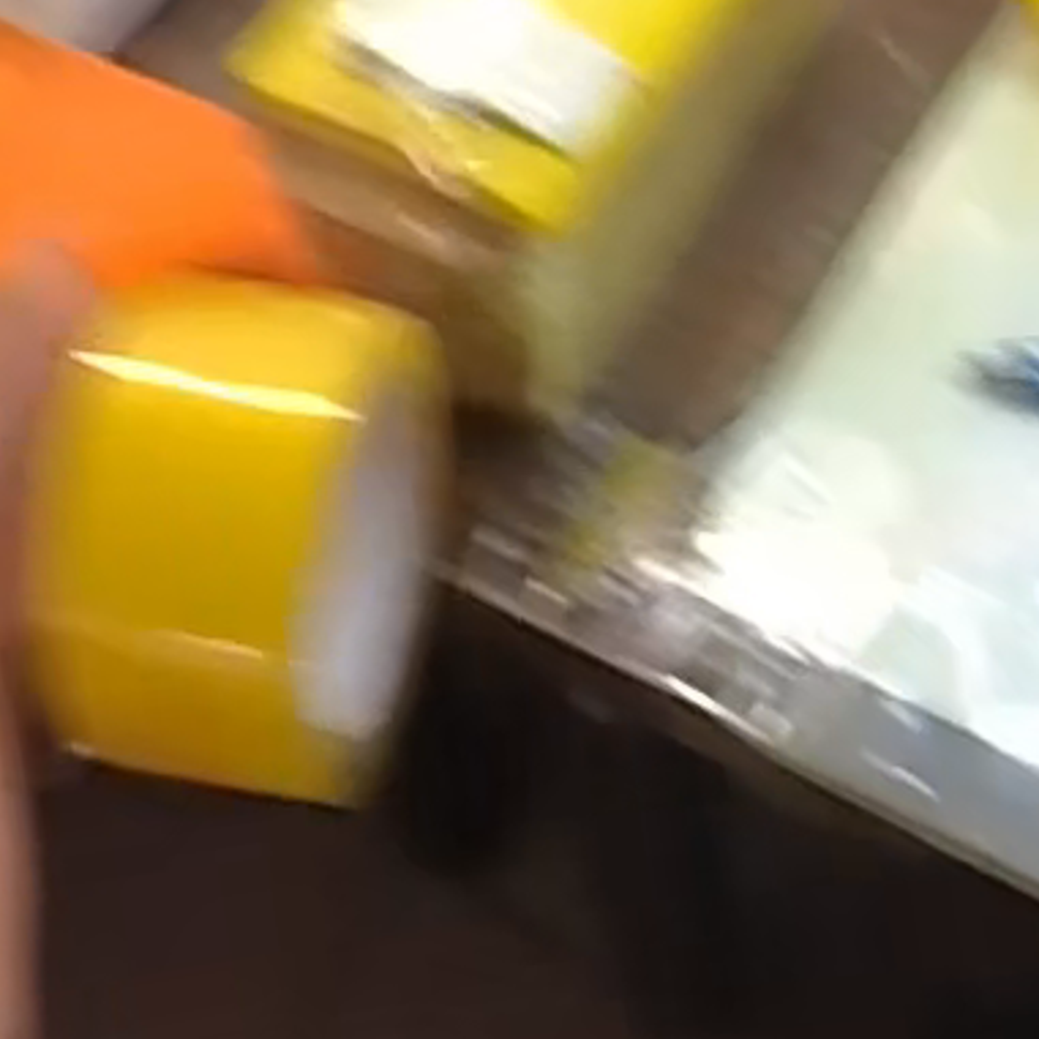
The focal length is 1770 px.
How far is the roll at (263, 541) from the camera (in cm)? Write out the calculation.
Opposite edges: (247, 281), (247, 795)
True span ≈ 10.6 cm
Span in pixels = 795 - 281 = 514 px
Distance = focal length · true span / span in pixels = 1770 · 10.6 / 514 = 36.5 cm
